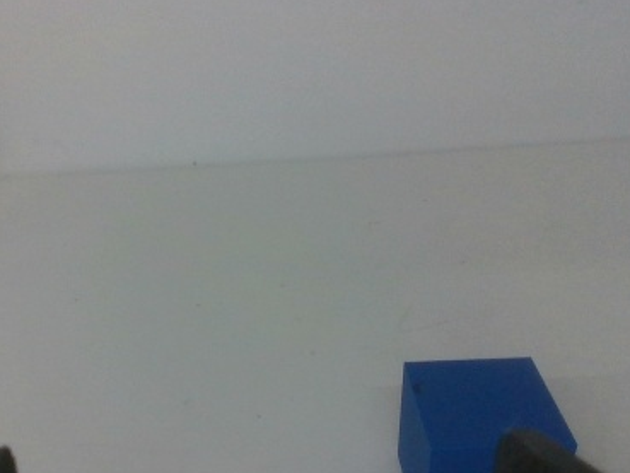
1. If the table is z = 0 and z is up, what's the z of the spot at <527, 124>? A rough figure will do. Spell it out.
Two centimetres.
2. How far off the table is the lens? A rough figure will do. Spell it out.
Twenty-four centimetres.
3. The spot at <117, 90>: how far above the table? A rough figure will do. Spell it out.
Seven centimetres.
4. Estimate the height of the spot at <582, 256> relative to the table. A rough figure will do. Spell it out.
Zero centimetres.
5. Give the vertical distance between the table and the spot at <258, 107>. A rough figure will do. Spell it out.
Five centimetres.
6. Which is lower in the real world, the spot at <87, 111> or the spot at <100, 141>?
The spot at <100, 141>.
